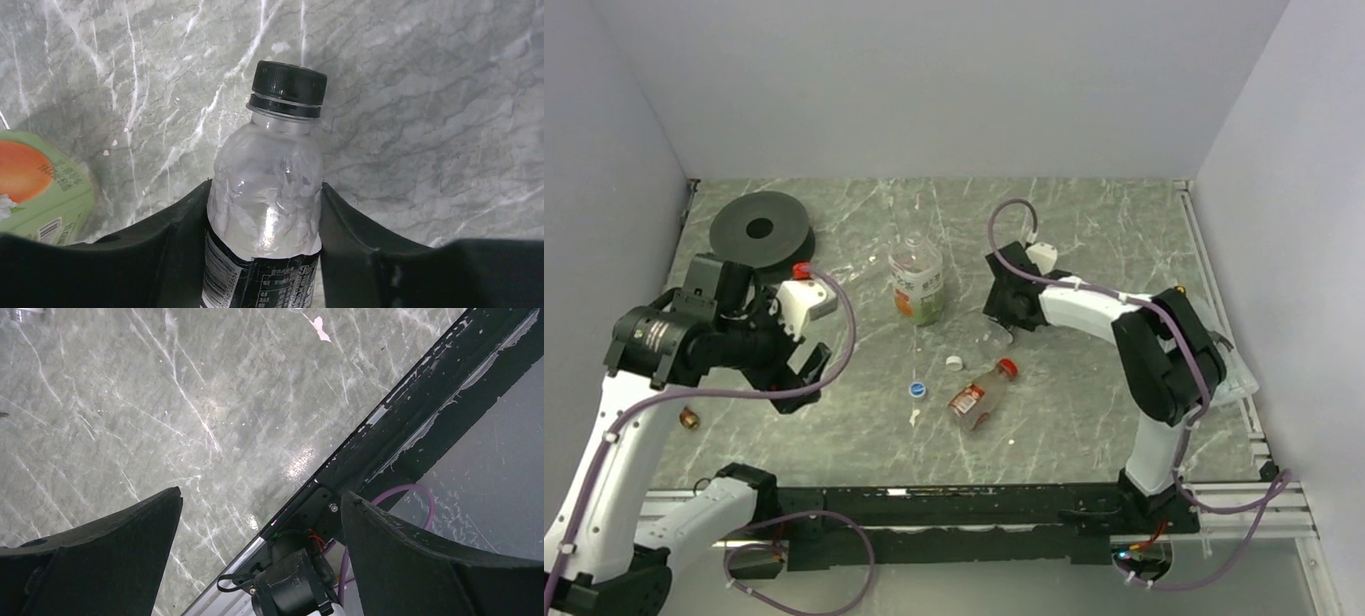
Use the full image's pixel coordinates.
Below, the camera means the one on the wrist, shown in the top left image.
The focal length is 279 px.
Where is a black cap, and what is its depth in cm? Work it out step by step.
Position in the image: (289, 86)
Edges: (253, 83), (324, 96)
Size in the image = √((324 - 253)² + (96 - 83)²) = 72 px
True size ≈ 3.0 cm
Depth = focal length · true size / size in the image = 279 · 3.0 / 72 = 11.6 cm
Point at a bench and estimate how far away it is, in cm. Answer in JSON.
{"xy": [436, 128], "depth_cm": 13.7}
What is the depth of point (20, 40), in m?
0.171
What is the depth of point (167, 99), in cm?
16.2
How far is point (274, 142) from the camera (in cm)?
11.2
